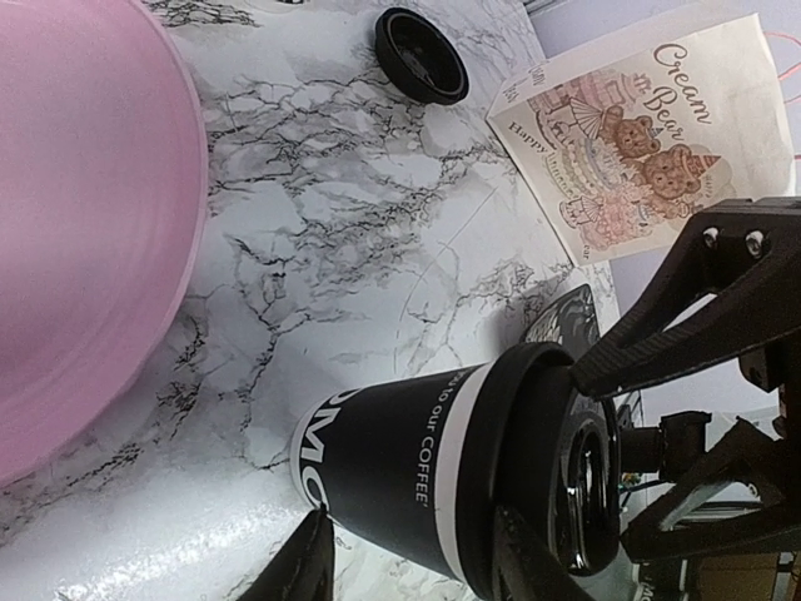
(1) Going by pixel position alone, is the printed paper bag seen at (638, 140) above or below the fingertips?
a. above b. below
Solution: a
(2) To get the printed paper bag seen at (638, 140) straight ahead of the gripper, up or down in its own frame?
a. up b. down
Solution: a
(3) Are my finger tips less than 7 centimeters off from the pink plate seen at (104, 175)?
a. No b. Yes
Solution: a
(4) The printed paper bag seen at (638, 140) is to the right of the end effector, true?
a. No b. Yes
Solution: b
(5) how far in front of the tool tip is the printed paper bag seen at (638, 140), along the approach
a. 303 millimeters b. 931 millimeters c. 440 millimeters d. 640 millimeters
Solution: a
